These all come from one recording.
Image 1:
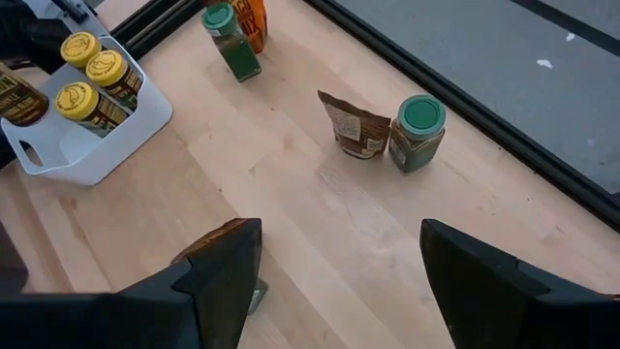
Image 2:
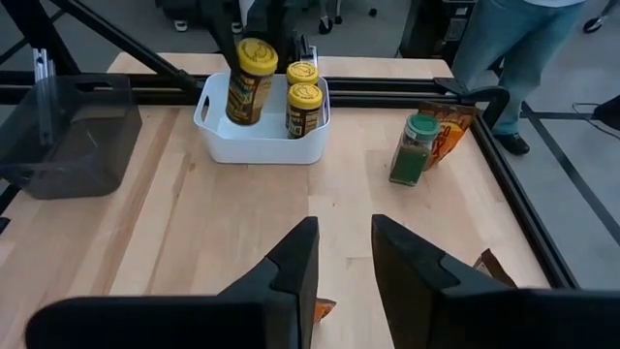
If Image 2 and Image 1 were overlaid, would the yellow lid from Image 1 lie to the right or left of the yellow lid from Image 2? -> Left.
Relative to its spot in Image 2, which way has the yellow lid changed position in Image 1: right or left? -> Left.
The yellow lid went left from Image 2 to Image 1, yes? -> Yes.
